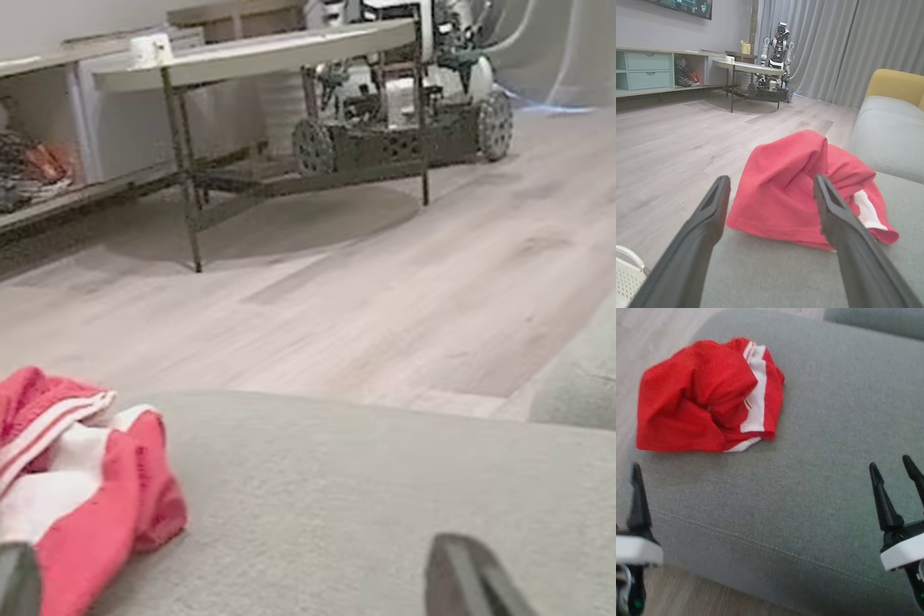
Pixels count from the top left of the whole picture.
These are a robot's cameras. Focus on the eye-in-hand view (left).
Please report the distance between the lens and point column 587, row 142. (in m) 3.24
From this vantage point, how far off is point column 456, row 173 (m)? 3.04
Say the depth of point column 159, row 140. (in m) 2.87
